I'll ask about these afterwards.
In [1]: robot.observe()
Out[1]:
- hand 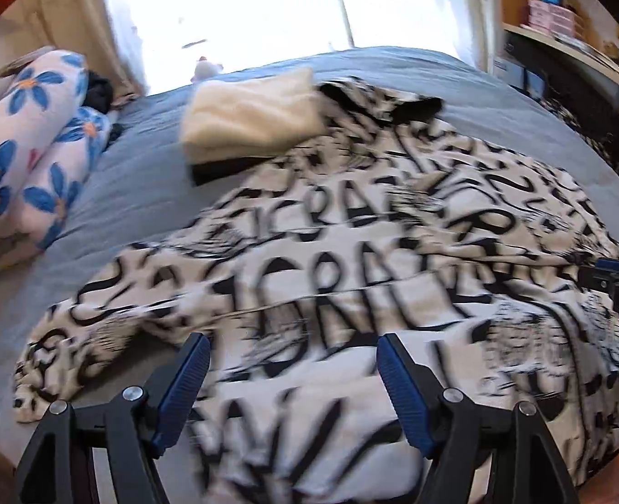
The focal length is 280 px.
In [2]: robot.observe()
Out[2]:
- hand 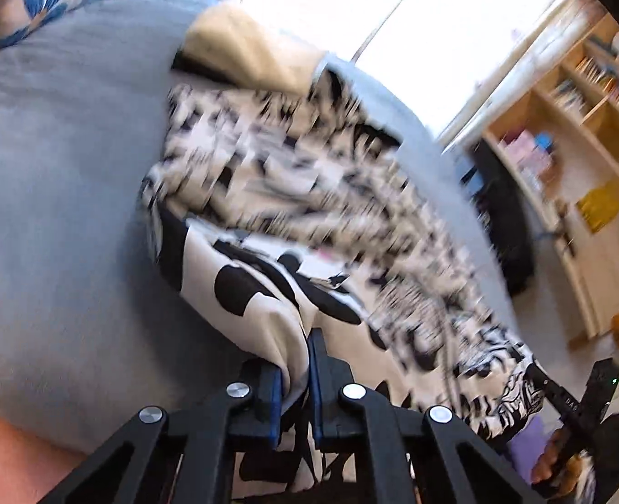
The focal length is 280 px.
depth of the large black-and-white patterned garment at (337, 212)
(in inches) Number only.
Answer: 13.6
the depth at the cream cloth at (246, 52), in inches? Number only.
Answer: 15.9
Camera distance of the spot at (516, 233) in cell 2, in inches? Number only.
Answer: 42.3
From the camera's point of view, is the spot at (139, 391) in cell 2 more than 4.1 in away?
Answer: yep
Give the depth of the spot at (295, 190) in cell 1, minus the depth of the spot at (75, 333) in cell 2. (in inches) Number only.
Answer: 11.4
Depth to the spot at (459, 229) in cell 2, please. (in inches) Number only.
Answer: 29.5
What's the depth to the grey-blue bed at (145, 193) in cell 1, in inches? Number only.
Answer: 19.6
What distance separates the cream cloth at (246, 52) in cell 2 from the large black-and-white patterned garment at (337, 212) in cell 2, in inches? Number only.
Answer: 13.7
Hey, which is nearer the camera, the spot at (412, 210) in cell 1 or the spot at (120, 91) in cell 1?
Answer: spot at (412, 210) in cell 1
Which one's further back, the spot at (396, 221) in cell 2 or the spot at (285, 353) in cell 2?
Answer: spot at (396, 221) in cell 2
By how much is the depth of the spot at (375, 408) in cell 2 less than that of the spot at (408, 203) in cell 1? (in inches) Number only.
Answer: 11.3
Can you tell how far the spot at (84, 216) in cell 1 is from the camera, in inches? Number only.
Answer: 19.6
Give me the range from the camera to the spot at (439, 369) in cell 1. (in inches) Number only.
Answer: 7.3
